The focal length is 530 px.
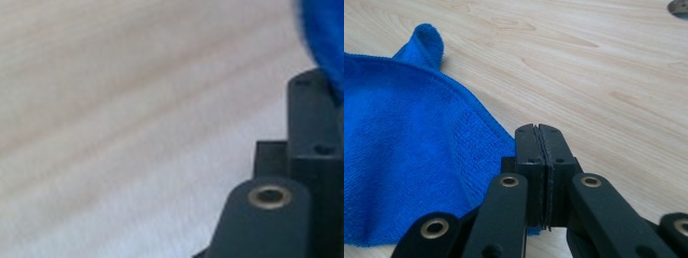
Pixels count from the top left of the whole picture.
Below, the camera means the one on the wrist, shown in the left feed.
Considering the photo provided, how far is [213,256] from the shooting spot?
0.205 ft

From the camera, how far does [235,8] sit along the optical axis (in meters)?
0.147

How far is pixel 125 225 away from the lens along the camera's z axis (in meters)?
0.123

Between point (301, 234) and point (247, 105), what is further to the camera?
point (247, 105)

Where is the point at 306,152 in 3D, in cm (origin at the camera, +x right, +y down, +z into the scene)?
(2.0, 0.4, 7.9)

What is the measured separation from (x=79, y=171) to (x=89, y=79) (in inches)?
0.98

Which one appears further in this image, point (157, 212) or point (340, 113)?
point (157, 212)

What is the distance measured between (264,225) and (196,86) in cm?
7.3

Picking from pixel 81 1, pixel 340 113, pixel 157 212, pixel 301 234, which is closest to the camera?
pixel 301 234

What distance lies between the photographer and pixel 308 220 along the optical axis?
6.7cm

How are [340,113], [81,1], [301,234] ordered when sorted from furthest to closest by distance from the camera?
1. [81,1]
2. [340,113]
3. [301,234]

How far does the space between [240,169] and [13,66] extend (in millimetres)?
63

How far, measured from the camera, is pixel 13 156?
13.3 cm

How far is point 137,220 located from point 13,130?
0.038 metres

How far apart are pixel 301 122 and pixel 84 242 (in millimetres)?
58

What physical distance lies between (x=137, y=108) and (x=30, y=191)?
0.099ft

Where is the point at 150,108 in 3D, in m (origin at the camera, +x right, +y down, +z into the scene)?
(-0.005, -0.005, 0.135)

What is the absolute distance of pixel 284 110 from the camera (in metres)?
0.131

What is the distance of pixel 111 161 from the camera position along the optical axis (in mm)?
130

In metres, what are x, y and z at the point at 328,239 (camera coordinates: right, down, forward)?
(0.024, 0.017, 0.079)

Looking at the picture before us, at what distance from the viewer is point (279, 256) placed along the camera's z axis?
0.201ft

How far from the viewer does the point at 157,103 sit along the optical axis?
13.5 cm
